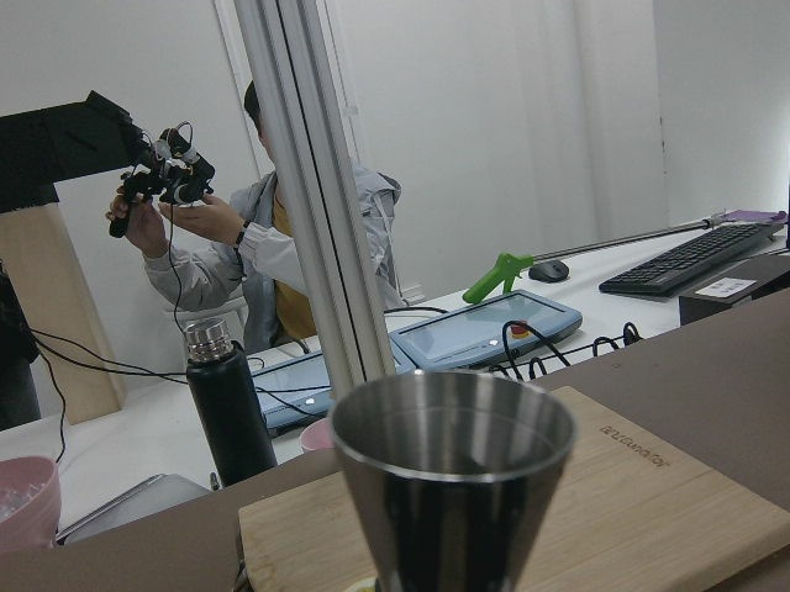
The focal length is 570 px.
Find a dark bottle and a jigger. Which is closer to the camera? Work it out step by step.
Dark bottle: pixel (217, 370), depth ≈ 65.4 cm
Jigger: pixel (415, 477), depth ≈ 16.9 cm
Comparison: 16.9 < 65.4
Answer: jigger
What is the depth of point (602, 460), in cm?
44.4
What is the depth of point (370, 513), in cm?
19.7
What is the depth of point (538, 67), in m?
2.517
